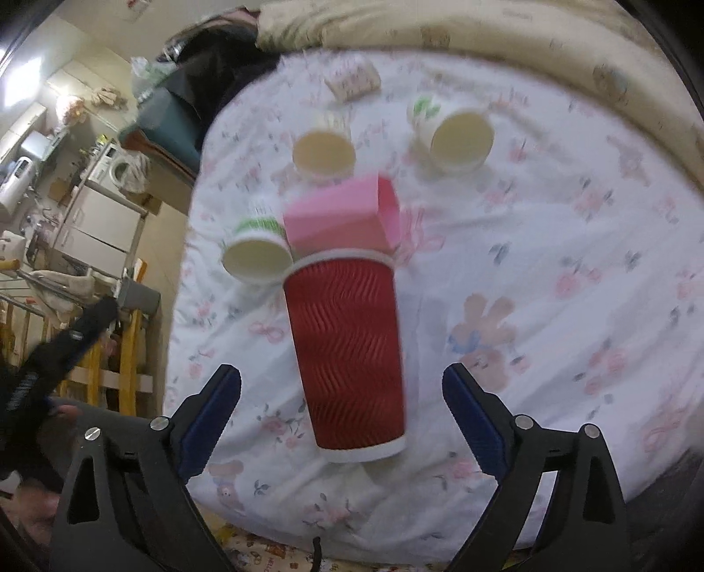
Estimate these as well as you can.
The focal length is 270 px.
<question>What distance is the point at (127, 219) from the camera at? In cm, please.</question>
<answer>195.6cm</answer>
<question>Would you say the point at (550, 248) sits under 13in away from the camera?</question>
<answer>Yes</answer>
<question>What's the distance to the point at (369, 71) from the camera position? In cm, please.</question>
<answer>30.0cm</answer>
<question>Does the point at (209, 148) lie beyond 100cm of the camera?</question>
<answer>No</answer>
